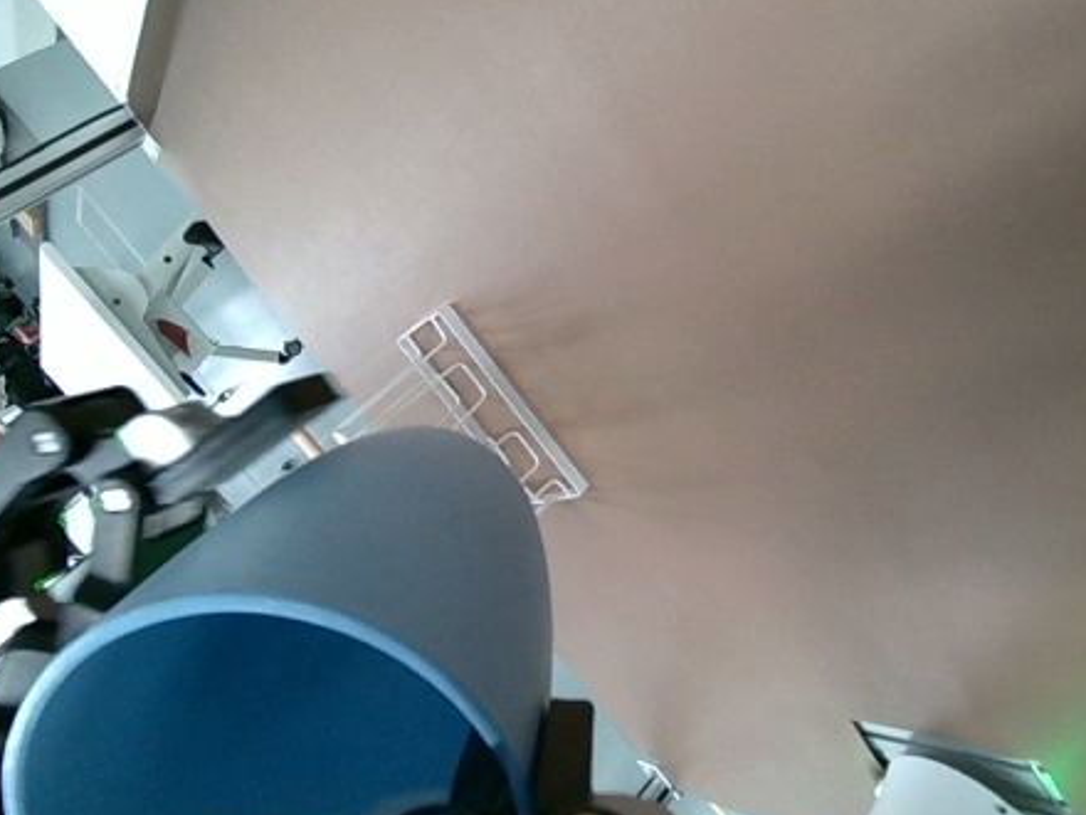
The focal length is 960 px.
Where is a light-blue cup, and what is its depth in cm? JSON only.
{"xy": [304, 677], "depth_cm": 20.4}
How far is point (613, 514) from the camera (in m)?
0.939
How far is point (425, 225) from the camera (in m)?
0.829
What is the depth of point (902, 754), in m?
0.831
